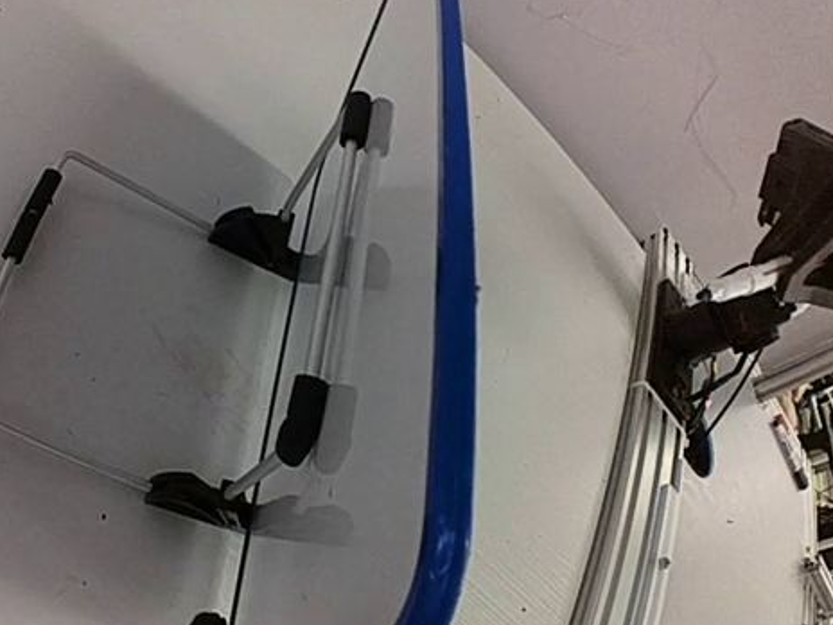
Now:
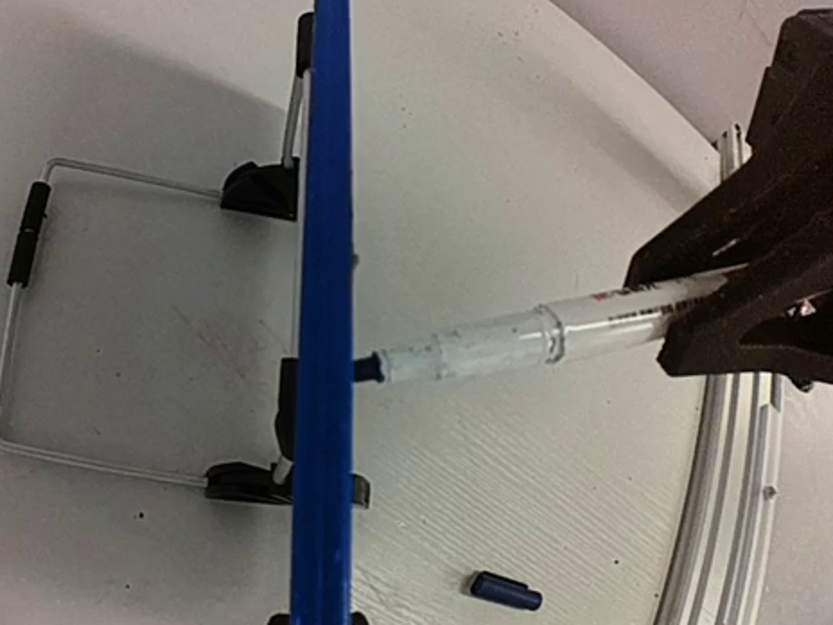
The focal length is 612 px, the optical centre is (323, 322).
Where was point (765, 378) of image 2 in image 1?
[667, 460]
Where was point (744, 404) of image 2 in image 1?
[646, 483]
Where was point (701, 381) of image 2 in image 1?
[609, 457]
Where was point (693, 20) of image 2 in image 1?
[641, 128]
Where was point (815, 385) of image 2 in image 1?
[713, 471]
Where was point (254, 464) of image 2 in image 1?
[203, 479]
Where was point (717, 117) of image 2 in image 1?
[650, 221]
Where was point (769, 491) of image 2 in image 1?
[664, 561]
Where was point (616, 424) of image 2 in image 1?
[531, 486]
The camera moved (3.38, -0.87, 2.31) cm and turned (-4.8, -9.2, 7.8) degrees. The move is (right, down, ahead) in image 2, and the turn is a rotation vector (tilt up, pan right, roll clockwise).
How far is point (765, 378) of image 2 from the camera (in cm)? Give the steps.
Same point in image 1: (667, 460)
Lens distortion: too large to triangulate
Depth ≈ 44.7 cm
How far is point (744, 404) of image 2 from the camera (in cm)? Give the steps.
Same point in image 1: (646, 483)
Lens distortion: too large to triangulate
Depth ≈ 41.7 cm
